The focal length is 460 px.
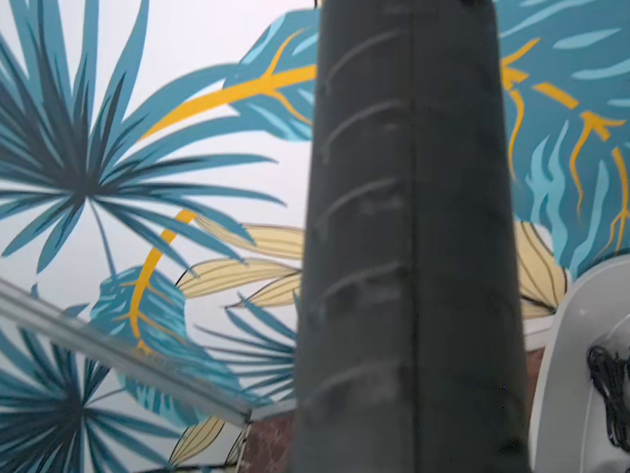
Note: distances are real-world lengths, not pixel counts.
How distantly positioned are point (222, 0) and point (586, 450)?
20.09 inches

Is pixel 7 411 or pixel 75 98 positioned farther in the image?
pixel 7 411

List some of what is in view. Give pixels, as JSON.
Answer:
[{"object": "black glue gun", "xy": [406, 222]}]

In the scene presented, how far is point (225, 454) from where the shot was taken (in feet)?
3.169

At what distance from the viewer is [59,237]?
26.58 inches

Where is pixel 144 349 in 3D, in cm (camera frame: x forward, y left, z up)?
(87.8, 27.4, -17.3)

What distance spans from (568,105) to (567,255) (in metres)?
0.183

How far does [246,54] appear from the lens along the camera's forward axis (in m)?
0.405

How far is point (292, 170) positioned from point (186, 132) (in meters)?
0.107

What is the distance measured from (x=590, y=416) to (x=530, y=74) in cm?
33.4

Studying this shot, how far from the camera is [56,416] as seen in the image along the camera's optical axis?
0.809 metres

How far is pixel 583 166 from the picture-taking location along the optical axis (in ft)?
1.271

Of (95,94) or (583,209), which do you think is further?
(95,94)

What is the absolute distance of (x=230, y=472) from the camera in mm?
962

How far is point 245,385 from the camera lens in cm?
90.5

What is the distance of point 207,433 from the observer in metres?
0.954

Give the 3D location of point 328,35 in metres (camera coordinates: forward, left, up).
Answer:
(0.073, -0.003, 0.030)
